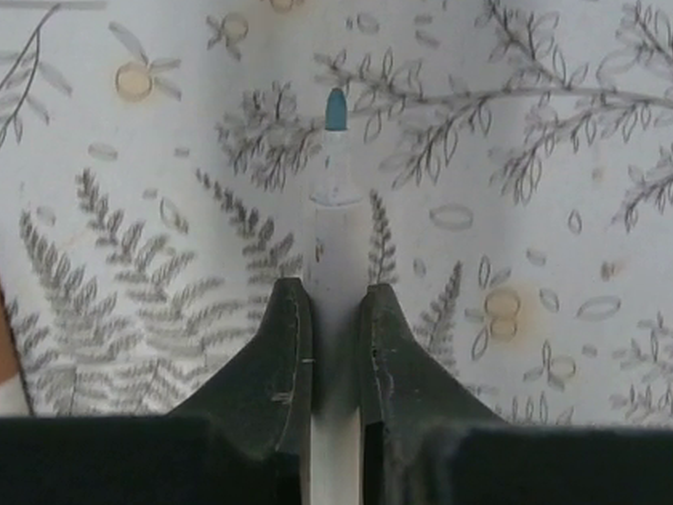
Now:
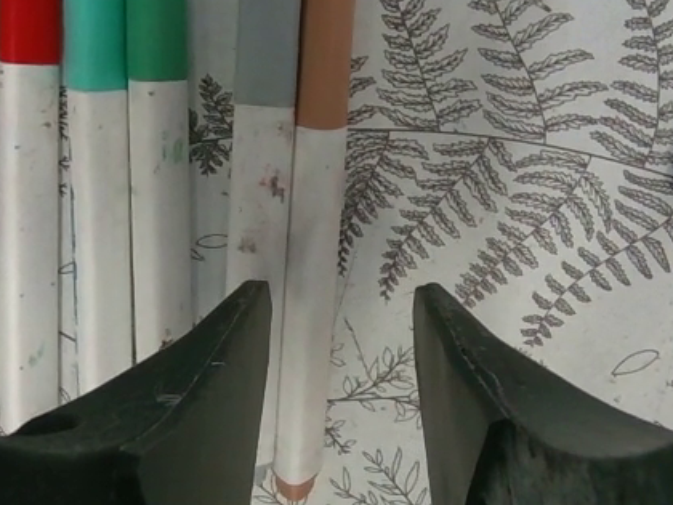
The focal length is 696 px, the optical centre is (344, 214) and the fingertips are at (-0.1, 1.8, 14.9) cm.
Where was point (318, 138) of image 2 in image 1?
out of view
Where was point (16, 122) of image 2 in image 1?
out of view
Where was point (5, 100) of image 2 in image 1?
out of view
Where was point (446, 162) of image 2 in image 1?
[129, 383]
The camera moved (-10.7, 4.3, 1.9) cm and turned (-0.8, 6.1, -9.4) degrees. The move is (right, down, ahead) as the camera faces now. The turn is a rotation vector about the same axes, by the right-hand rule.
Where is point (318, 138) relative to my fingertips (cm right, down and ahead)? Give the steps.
Match in image 1: out of view, so can't triangulate
Depth ~ 14.7 cm
Right of the camera = (x - centre x) * depth / focal length = (318 - 344) * 14.7 / 696 = -0.5 cm
Down from the camera = (y - centre y) * depth / focal length = (138 - 214) * 14.7 / 696 = -1.6 cm
Offset = (right, down, depth) - fingertips = (-0.5, -1.6, 14.7) - (-0.1, 1.8, 14.9) = (-0.4, -3.4, -0.2) cm
Would closing now pinch that exact spot? no
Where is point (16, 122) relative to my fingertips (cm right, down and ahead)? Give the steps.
Match in image 1: out of view, so can't triangulate
Depth ~ 14.3 cm
Right of the camera = (x - centre x) * depth / focal length = (16 - 344) * 14.3 / 696 = -6.7 cm
Down from the camera = (y - centre y) * depth / focal length = (122 - 214) * 14.3 / 696 = -1.9 cm
Offset = (right, down, depth) - fingertips = (-6.7, -1.9, 14.3) - (-0.1, 1.8, 14.9) = (-6.6, -3.7, -0.6) cm
Would closing now pinch that exact spot? no
